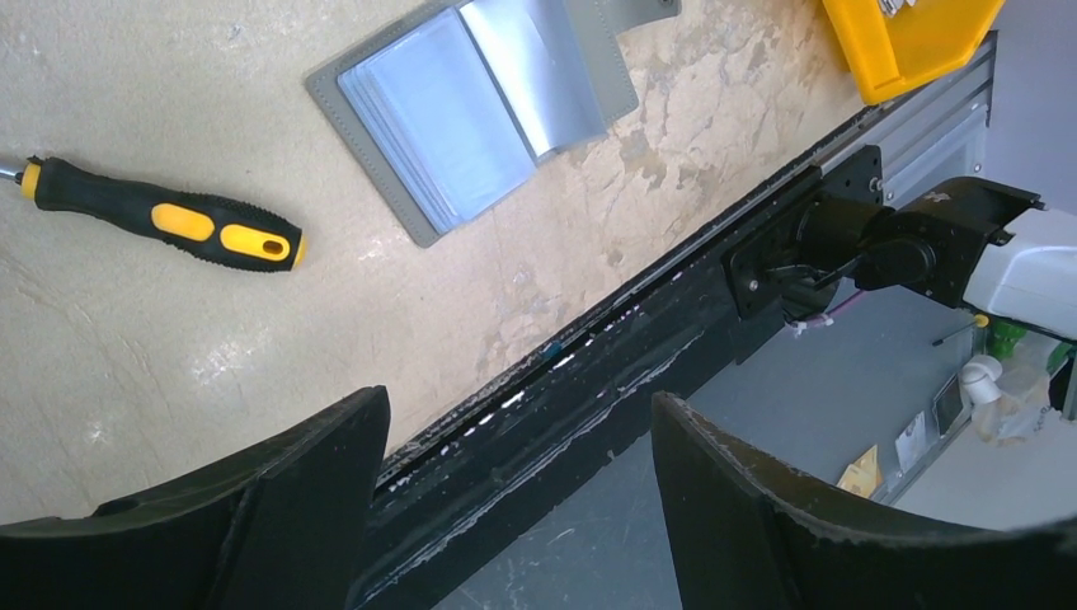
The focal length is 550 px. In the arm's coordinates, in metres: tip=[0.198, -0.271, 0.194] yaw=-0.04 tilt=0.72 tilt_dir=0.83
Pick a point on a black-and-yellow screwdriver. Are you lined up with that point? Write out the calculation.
Black-and-yellow screwdriver: pixel (236, 235)
Spot straight below the gripper: (362, 261)
Gap right in the picture ≈ -0.059 m
Gap up in the picture ≈ 0.024 m
Picture right, in the arm's axes = (cos(yaw), sin(yaw)) = (cos(-0.04), sin(-0.04)) = (0.999, -0.040)
Picture up, in the arm's axes = (-sin(yaw), cos(yaw)) = (0.040, 0.999)
Move = gap right × picture right + gap up × picture up = -0.059 × (0.999, -0.040) + 0.024 × (0.040, 0.999) = (-0.058, 0.026) m
New position = tip + move = (0.198, -0.271) + (-0.058, 0.026) = (0.140, -0.245) m
Length of the move = √((-0.058)² + 0.026²) = 0.064 m
Lined up (within 0.02 m)? 0.064 ≥ 0.02, so no
